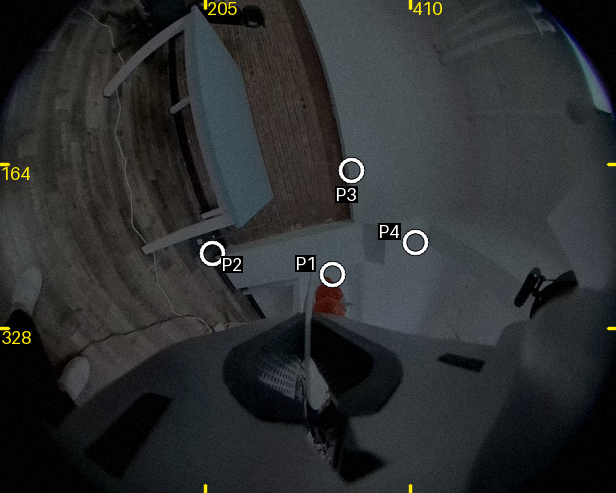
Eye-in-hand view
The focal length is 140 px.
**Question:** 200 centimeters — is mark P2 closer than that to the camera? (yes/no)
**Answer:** Yes.

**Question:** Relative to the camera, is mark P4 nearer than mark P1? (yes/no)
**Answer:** Yes.

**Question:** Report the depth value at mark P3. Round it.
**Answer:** 109 centimeters.

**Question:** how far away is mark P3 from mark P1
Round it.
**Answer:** 104 centimeters.

